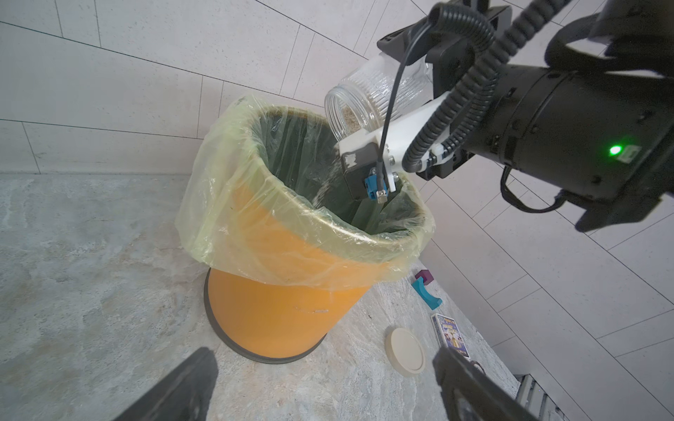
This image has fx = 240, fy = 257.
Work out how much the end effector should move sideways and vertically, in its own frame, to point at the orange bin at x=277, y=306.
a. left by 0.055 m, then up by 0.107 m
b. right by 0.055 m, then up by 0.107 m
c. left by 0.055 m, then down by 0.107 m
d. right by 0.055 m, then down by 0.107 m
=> c.
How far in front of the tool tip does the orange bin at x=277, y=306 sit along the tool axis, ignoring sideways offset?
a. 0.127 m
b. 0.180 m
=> a.
